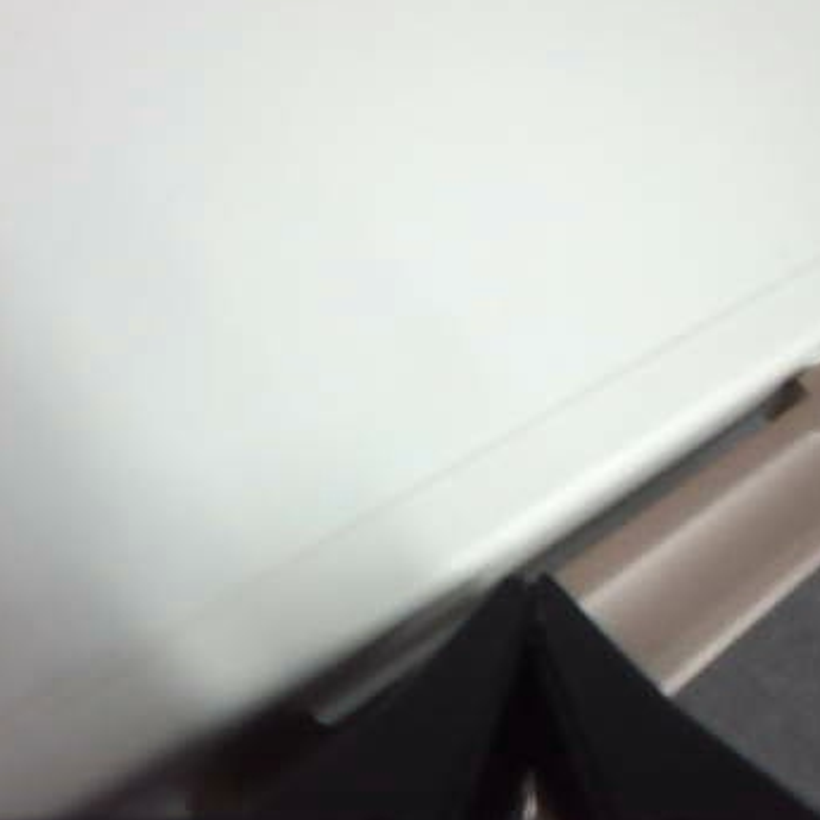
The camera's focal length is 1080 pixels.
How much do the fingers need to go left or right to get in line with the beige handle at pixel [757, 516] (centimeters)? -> Should be 3.5 centimeters to the right.
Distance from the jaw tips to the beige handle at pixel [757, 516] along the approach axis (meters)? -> I'd say 0.045 meters.
